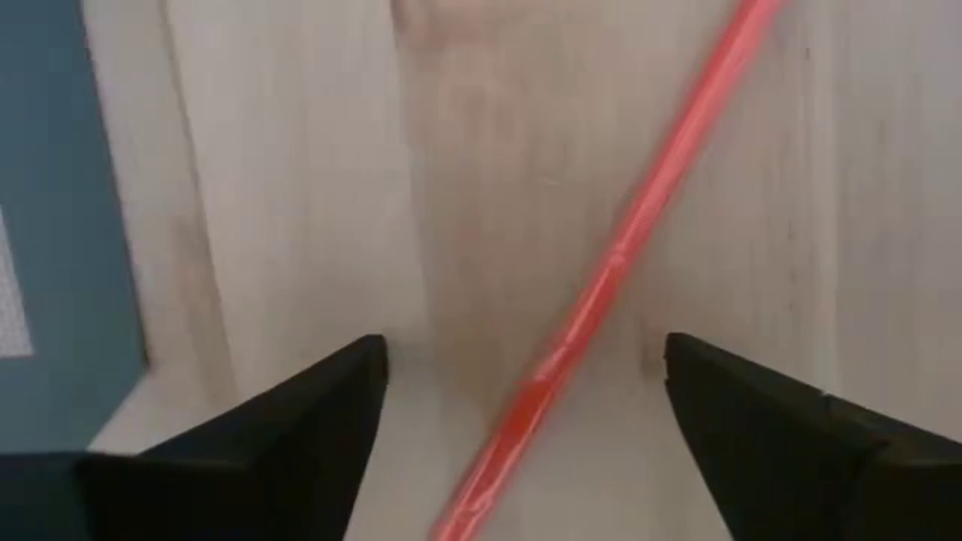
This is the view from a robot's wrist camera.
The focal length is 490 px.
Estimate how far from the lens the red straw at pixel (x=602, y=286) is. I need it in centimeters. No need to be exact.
About 12 cm from the camera.
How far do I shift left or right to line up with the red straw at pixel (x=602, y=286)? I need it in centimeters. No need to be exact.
Roughly 2 cm right for the red straw at pixel (x=602, y=286).
